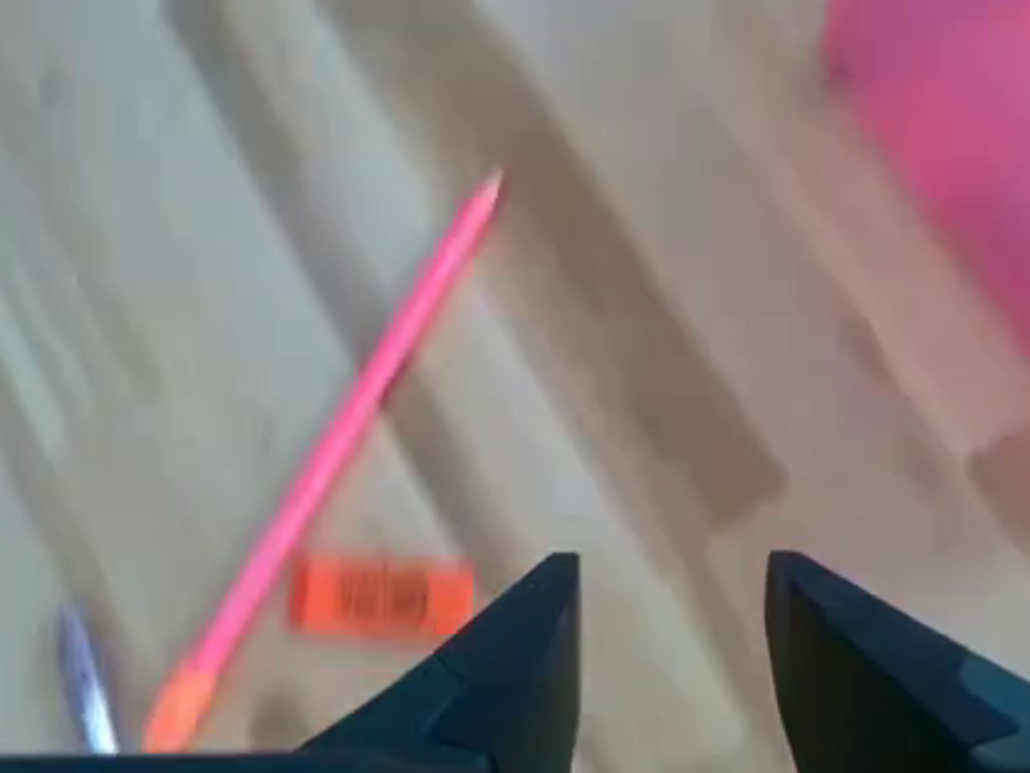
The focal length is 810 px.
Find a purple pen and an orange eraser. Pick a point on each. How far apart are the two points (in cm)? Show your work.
Purple pen: at (77, 655), depth ≈ 21.7 cm
Orange eraser: at (362, 595), depth ≈ 21.6 cm
Gap in the image plane ≈ 8.0 cm
Depth gap = 21.7 − 21.6 = 0.1 cm
Straight-line distance = √(gap in the image plane² + depth gap²) = √(8.0² + 0.1²) = 8.0 cm
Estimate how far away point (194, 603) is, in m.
0.22
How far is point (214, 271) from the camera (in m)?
0.24
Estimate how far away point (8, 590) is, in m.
0.22
